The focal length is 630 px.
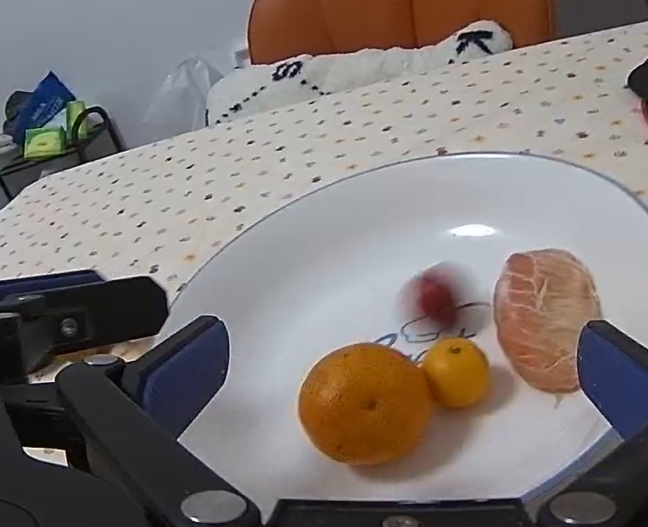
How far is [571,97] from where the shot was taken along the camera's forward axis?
1.294 feet

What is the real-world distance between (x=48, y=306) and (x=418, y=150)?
0.299 meters

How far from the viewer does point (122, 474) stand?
6.9 centimetres

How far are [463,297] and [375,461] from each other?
9.1 centimetres

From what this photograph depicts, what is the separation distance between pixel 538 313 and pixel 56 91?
2.041m

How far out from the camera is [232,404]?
25.5cm

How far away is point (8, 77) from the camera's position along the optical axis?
1976mm

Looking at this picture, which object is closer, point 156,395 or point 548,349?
point 156,395

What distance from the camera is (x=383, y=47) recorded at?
855mm

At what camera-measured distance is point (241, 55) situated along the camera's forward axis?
5.862 ft

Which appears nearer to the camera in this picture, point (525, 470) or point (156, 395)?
point (156, 395)

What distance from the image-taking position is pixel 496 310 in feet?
0.741

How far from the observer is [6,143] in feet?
6.355

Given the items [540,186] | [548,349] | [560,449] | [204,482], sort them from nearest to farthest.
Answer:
[204,482] < [560,449] < [548,349] < [540,186]

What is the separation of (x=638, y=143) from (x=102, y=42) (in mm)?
1883

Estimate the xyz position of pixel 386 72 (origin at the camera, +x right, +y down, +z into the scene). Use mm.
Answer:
(76, -238, 761)

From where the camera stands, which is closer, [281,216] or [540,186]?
[540,186]

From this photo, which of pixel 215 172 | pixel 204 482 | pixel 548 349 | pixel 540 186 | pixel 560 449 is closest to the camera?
pixel 204 482

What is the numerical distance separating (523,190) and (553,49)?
0.269 meters

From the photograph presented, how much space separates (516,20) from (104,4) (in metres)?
1.543

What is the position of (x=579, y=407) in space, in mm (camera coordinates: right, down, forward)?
(83, 50, 194)

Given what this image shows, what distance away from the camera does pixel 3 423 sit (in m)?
0.074

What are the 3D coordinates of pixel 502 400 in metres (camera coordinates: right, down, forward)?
(0.063, 0.050, 0.216)
